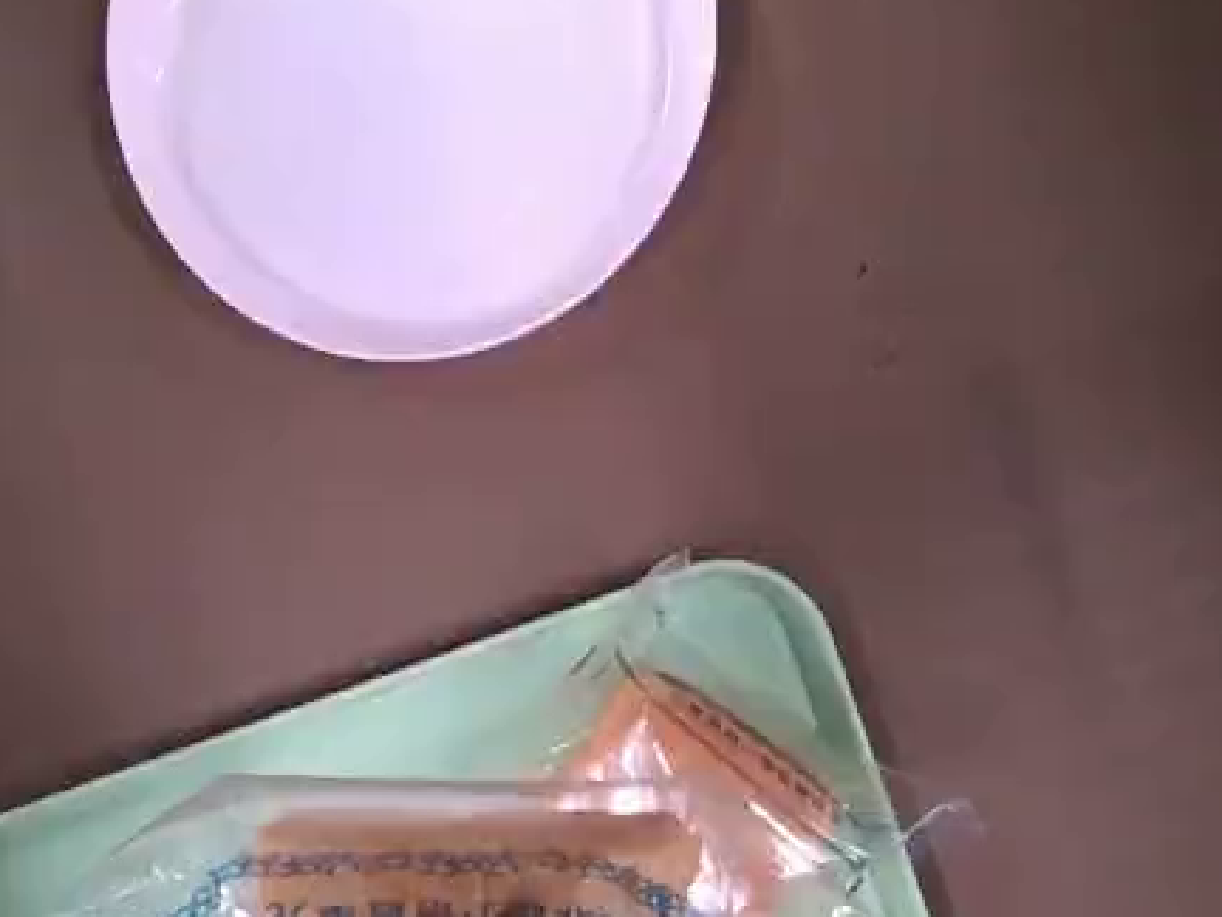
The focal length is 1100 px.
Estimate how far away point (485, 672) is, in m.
0.358
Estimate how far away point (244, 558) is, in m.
0.366
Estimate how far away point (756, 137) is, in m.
0.335
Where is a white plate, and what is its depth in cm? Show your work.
Pixel: (400, 142)
Edges: (123, 145), (694, 145)
Apparent size = 694 - 123 = 571 px
True size ≈ 17.7 cm
Depth = focal length * true size / apparent size = 1100 * 17.7 / 571 = 34.1 cm
